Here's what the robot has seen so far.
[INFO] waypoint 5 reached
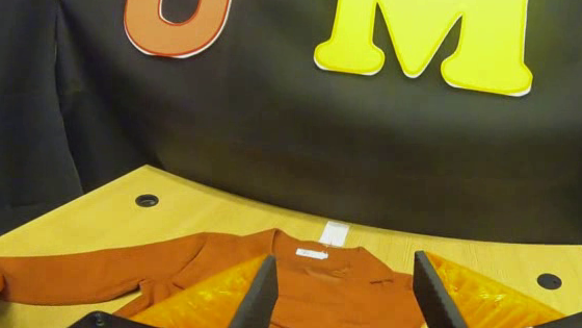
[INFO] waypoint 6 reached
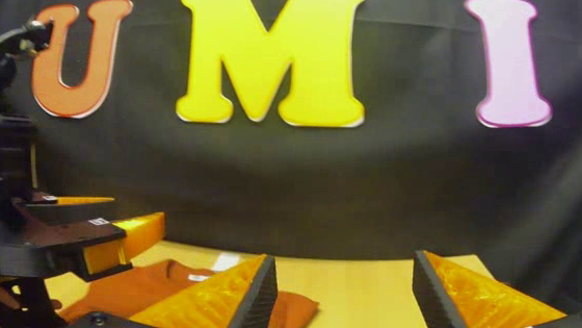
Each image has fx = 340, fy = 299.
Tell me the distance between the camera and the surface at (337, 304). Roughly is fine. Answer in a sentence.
That's 22 in.

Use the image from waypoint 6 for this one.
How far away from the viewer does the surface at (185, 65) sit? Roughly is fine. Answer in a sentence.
I'd estimate 23 in.

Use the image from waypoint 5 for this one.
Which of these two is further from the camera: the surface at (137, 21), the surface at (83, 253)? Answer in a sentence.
My answer is the surface at (137, 21).

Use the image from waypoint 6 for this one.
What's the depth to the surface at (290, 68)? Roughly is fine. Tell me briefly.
Looks like 22 in.

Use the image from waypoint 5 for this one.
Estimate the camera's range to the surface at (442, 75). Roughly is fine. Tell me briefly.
18 in.

